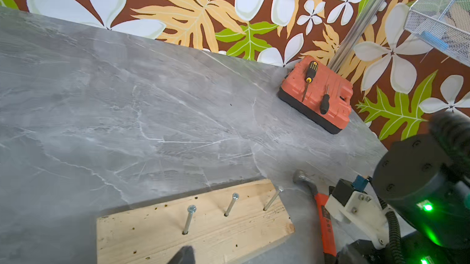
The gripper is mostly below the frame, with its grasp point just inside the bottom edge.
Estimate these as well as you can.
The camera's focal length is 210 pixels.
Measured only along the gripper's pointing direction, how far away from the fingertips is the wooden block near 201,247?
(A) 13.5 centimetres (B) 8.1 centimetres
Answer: B
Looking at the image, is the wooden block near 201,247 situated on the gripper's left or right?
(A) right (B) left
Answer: B
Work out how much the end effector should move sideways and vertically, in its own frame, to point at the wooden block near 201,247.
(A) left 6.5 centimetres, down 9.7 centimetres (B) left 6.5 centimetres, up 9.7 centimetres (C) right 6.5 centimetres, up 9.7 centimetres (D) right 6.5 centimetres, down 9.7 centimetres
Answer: A
